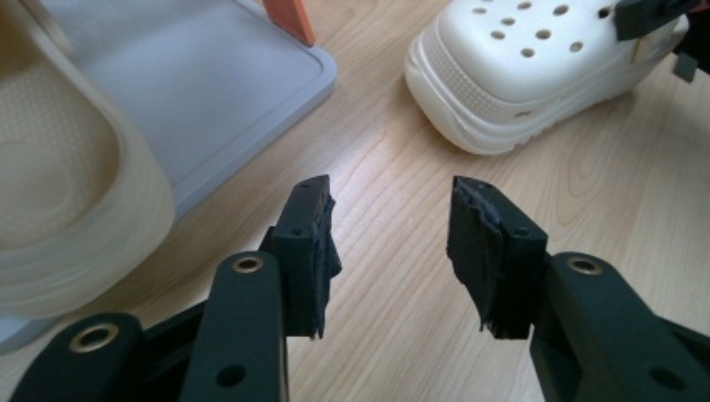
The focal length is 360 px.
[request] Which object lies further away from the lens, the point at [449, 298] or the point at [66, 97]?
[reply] point at [449, 298]
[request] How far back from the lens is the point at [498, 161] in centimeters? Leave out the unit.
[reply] 25.7
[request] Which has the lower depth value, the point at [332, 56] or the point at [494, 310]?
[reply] point at [494, 310]
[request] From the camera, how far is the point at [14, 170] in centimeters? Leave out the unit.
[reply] 14.1
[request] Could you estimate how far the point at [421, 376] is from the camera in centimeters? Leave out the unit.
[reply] 17.8
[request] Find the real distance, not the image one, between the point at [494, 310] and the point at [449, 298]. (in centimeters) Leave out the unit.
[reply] 12.4
